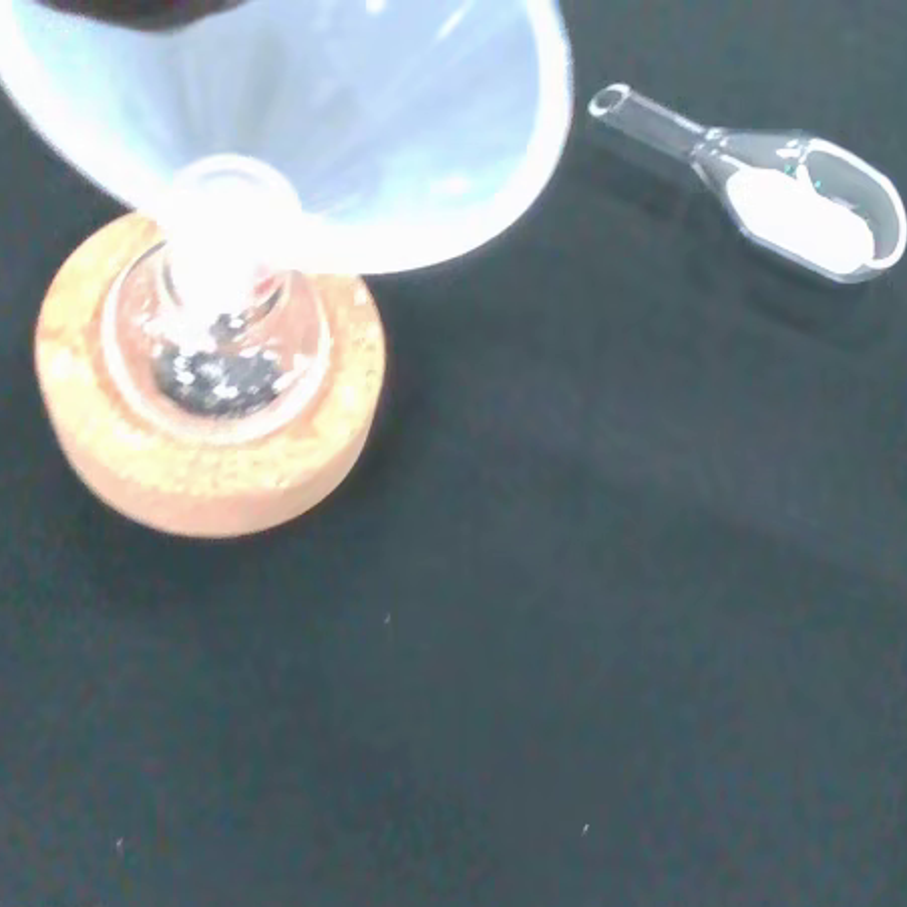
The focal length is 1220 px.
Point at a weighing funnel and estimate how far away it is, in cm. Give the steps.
Pixel: (795, 196)
Edge pixels: (595, 95), (903, 249)
Apparent size = √((903 - 595)² + (249 - 95)²) = 344 px
True size ≈ 10.9 cm
Distance from the camera = focal length · true size / apparent size = 1220 · 10.9 / 344 = 38.7 cm
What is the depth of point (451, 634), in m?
0.320
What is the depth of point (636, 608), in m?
0.338
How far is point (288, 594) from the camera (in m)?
0.311
